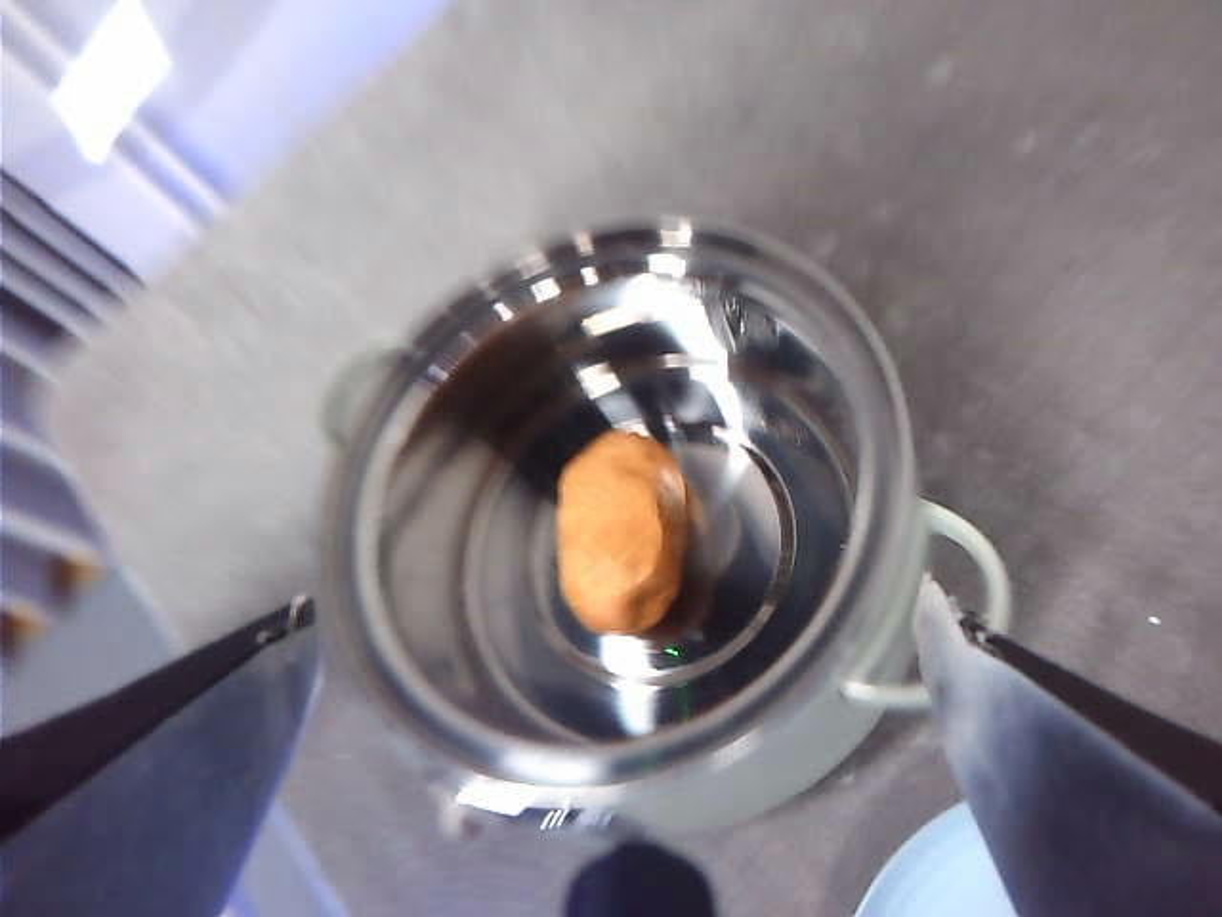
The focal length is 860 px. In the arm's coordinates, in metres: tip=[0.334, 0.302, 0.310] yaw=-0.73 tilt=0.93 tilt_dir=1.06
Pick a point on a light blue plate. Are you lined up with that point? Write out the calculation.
Light blue plate: at (944, 874)
Going straight down, the gripper lands at: (803, 841)
Offset right in the picture: about 0.055 m
Offset up in the picture: about -0.015 m
Picture right, in the arm's axes = (cos(yaw), sin(yaw)) = (cos(-0.73), sin(-0.73)) = (0.745, -0.667)
Picture up, in the arm's axes = (-sin(yaw), cos(yaw)) = (0.667, 0.745)
Move = offset right * picture right + offset up * picture up = 0.055 * (0.745, -0.667) + (-0.015) * (0.667, 0.745) = (0.031, -0.048) m
Goal = tip + move = (0.334, 0.302) + (0.031, -0.048) = (0.365, 0.254) m
Distance to move = sqrt(0.031^2 + (-0.048)^2) = 0.057 m
Lined up (within 0.02 m)? 0.057 >= 0.02, so no
